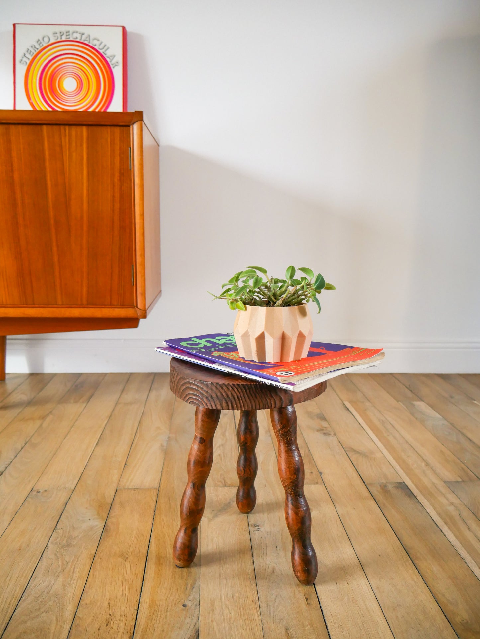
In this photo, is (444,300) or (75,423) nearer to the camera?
(75,423)

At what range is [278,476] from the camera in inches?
51.1

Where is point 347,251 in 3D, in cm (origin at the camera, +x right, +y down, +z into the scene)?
(48, -30, 217)

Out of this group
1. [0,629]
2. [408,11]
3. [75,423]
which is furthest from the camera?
[408,11]

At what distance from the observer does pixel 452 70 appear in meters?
2.04

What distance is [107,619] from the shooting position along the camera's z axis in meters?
0.81

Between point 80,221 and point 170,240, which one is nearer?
point 80,221

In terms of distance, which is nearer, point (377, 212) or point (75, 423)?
point (75, 423)

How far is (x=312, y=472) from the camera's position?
1316 millimetres

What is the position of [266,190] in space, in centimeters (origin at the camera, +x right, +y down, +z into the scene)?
(12, -56, 210)

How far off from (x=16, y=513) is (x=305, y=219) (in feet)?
5.17

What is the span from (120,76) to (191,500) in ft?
5.62

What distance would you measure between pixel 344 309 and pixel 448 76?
1.07 m

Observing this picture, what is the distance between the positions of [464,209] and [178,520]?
1.82 meters

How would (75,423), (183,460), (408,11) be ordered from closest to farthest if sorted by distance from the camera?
1. (183,460)
2. (75,423)
3. (408,11)

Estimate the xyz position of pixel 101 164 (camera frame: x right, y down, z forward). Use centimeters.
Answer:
(-45, -50, 156)

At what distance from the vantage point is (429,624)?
0.81 m

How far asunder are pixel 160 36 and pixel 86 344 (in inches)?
52.1

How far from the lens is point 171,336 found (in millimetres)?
2197

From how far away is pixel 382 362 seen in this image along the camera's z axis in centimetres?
227

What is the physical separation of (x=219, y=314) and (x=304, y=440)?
837mm

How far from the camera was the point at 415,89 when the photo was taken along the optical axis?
205 centimetres

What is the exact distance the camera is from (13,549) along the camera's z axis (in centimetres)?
98
